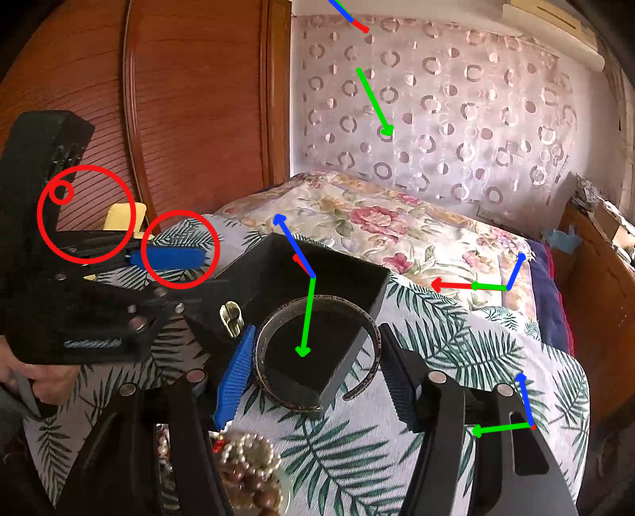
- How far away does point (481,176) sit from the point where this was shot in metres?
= 1.433
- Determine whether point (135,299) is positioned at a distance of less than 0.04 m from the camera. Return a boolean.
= false
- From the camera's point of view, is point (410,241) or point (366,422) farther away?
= point (410,241)
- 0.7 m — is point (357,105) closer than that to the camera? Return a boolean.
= false
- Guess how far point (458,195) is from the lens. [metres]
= 1.612
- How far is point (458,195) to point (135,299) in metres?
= 2.017
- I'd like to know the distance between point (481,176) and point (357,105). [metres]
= 1.105
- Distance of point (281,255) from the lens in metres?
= 0.254
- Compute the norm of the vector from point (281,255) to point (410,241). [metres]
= 0.746
